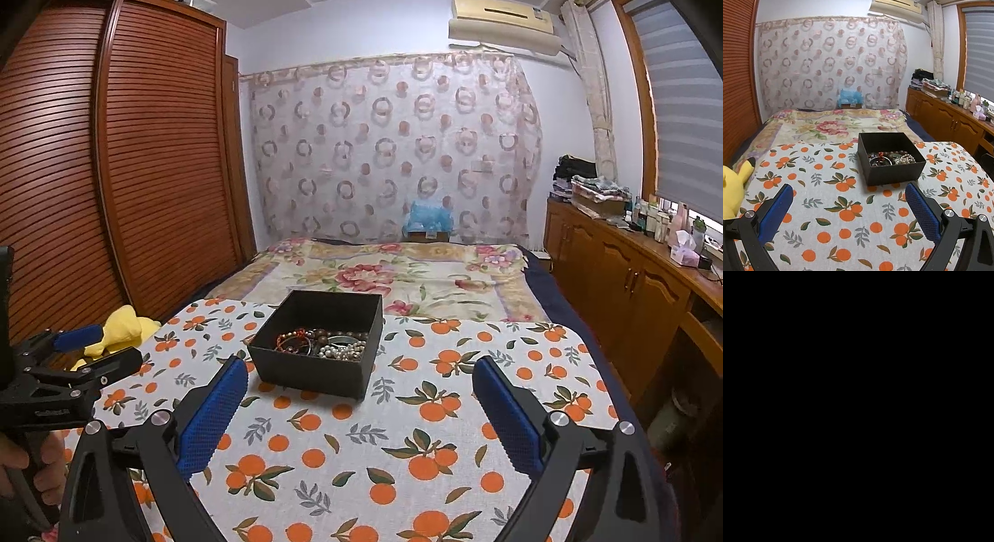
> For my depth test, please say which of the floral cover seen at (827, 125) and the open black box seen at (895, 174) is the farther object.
floral cover
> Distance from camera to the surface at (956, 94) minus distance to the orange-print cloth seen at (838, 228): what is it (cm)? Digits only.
134
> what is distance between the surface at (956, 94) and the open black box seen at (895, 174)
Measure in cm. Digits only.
192
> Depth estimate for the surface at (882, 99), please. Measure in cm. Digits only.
219
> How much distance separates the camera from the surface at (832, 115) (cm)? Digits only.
138
